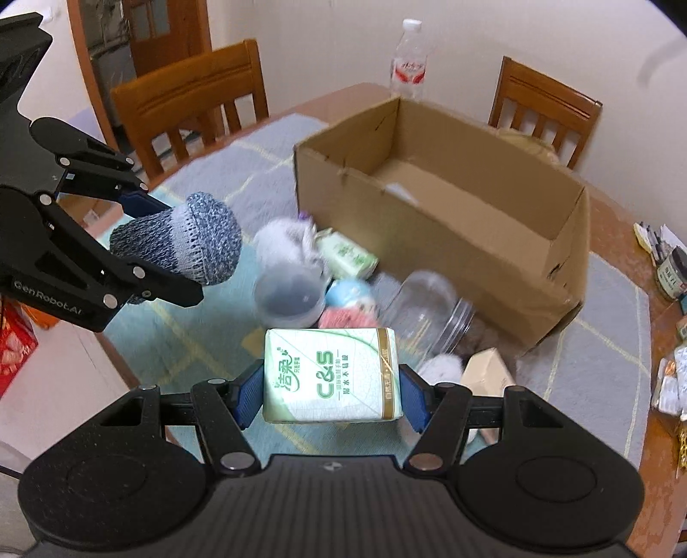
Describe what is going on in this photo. Black robot grippers are at work over a cloth-covered wooden table, one holding a packet and another holding a knitted item, with an open box and various small objects nearby.
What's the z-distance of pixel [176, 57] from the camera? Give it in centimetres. Maybe 147.3 cm.
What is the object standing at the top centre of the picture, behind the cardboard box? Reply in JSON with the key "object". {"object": "clear plastic bottle with a white cap"}
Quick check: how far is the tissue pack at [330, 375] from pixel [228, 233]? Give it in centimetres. It comes to 8.7 cm.
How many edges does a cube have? A cube has twelve edges.
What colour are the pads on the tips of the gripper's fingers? Dark blue
